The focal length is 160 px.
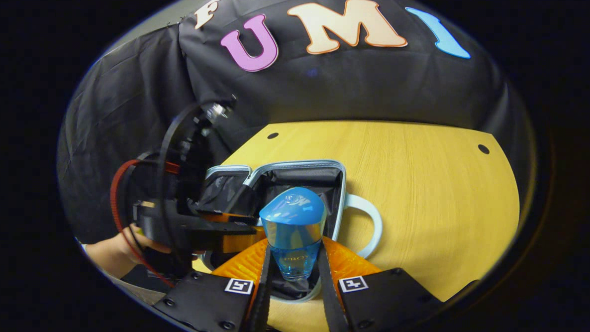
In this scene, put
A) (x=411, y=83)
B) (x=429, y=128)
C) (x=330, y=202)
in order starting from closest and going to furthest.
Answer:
1. (x=330, y=202)
2. (x=411, y=83)
3. (x=429, y=128)

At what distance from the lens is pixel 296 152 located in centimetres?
55.3

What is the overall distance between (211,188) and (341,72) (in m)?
0.646

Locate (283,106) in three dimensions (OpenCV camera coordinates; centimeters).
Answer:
(-5.3, -31.1, 69.0)

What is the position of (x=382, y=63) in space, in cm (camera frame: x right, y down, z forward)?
(30.2, -40.4, 38.4)

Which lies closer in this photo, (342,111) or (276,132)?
(342,111)

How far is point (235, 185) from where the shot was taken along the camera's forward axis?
0.436m

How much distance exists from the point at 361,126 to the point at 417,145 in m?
0.236

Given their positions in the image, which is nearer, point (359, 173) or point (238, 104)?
point (359, 173)

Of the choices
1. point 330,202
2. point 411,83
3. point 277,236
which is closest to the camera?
point 277,236

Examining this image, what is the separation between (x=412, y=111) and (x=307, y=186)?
514mm

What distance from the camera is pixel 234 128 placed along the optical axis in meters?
0.908

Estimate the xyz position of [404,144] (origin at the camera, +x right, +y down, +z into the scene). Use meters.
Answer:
(0.349, -0.081, 0.421)

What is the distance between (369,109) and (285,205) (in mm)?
599

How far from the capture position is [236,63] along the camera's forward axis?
585 mm

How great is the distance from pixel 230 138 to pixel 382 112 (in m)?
0.882

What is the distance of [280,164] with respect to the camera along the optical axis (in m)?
0.391

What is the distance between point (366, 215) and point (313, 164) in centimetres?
17.1

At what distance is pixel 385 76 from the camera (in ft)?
1.357

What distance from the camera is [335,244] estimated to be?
117 millimetres

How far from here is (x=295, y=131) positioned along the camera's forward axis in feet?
2.231

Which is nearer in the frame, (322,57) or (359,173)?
(359,173)

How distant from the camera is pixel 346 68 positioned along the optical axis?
1.499 feet
